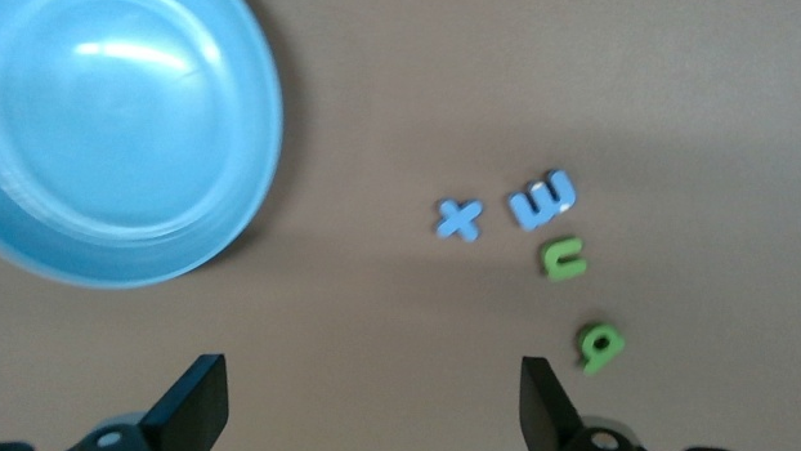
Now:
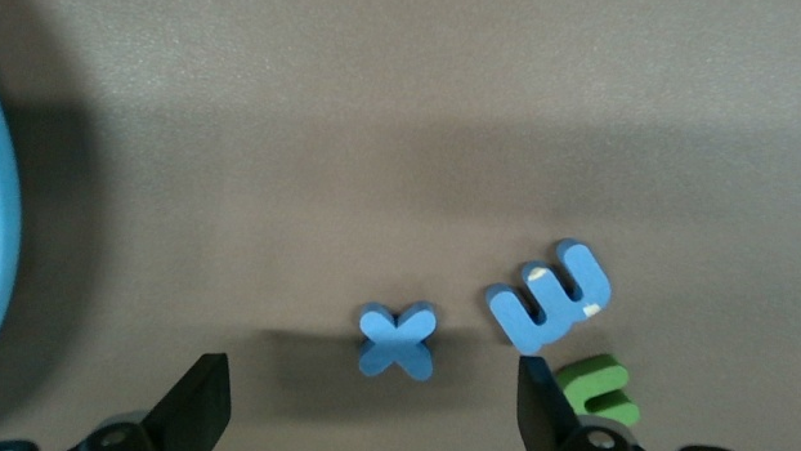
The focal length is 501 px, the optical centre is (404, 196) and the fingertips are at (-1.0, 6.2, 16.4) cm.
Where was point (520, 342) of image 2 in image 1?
[525, 223]
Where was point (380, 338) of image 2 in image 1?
[450, 216]
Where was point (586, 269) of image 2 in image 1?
[563, 185]
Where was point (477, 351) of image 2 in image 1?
[501, 228]
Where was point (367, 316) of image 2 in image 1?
[444, 204]
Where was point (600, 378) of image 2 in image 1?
[566, 245]
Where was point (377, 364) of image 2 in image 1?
[448, 230]
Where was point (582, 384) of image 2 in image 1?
[556, 247]
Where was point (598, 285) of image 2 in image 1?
[568, 194]
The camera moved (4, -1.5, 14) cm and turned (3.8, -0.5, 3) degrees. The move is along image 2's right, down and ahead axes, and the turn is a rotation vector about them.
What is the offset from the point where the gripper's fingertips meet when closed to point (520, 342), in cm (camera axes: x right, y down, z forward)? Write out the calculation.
In image 1: (525, 223)
Lens distortion: small
With the camera's turn undone = (525, 223) rotated by (-3.8, 0.5, -3) degrees = (532, 250)
Parallax in y = 250 − 342 = -92 px
Pixels from centre = 250 − 196 = 54 px
Depth = (focal length × move down − pixels from centre × move ahead) ÷ parallax = (501 × (-1.5) − 54 × 14) ÷ (-92) = (-751.5 − 756) ÷ (-92) = -1507.5 ÷ (-92) = 16.4 cm
Right of the camera = (x − centre x) × depth ÷ focal length = (520 − 404) × 16.4 ÷ 501 = 3.8 cm
Down from the camera = (y − centre y) × depth ÷ focal length = (342 − 196) × 16.4 ÷ 501 = 4.8 cm
From the fingertips = (right, down, depth) − fingertips = (3.8, 4.8, 16.4) − (-1.0, 6.2, 16.4) = (4.8, -1.4, 0.0) cm
Between the fingers? maybe
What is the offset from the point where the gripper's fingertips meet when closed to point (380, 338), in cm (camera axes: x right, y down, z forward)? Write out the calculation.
In image 1: (450, 216)
Lens distortion: small
With the camera's turn undone = (450, 216) rotated by (-3.8, 0.5, -3) degrees = (457, 247)
Parallax in y = 247 − 338 = -91 px
Pixels from centre = 247 − 196 = 51 px
Depth = (focal length × move down − pixels from centre × move ahead) ÷ parallax = (501 × (-1.5) − 51 × 14) ÷ (-91) = (-751.5 − 714) ÷ (-91) = -1465.5 ÷ (-91) = 16.1 cm
Right of the camera = (x − centre x) × depth ÷ focal length = (380 − 404) × 16.1 ÷ 501 = -0.8 cm
Down from the camera = (y − centre y) × depth ÷ focal length = (338 − 196) × 16.1 ÷ 501 = 4.6 cm
From the fingertips = (right, down, depth) − fingertips = (-0.8, 4.6, 16.1) − (-1.0, 6.2, 16.4) = (0.2, -1.6, -0.3) cm
Between the fingers? maybe
